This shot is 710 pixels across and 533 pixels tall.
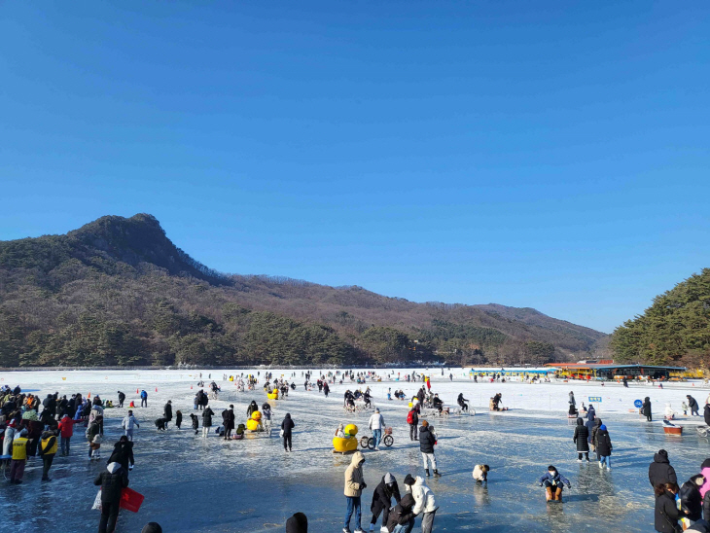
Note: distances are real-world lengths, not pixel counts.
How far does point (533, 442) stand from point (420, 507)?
1138 cm

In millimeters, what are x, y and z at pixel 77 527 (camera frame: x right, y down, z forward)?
(-4812, 4526, 8648)

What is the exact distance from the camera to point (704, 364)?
5772cm

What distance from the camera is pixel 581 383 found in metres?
57.0

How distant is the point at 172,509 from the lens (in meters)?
9.77

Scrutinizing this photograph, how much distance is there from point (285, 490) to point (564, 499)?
230 inches

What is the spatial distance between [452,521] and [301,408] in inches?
855

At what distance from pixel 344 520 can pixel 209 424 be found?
1175cm

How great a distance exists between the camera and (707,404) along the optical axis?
2023cm

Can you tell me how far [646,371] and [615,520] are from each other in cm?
6183

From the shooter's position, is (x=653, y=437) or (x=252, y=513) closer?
(x=252, y=513)

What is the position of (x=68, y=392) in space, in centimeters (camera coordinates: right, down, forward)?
(-2314, 1017, 4031)

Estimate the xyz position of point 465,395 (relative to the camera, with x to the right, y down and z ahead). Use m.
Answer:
(8.51, 9.93, 38.47)

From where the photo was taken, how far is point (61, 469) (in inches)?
526

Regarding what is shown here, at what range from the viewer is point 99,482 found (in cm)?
805

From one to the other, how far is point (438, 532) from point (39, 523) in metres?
6.95

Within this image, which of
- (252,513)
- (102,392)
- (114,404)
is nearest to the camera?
(252,513)

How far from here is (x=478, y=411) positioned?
27.9 metres

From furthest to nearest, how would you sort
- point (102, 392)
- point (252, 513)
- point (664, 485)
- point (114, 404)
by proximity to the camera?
point (102, 392), point (114, 404), point (252, 513), point (664, 485)

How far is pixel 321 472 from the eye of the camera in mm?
12758

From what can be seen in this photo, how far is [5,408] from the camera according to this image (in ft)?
53.3

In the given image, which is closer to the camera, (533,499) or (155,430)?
(533,499)

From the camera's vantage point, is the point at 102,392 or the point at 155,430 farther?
the point at 102,392
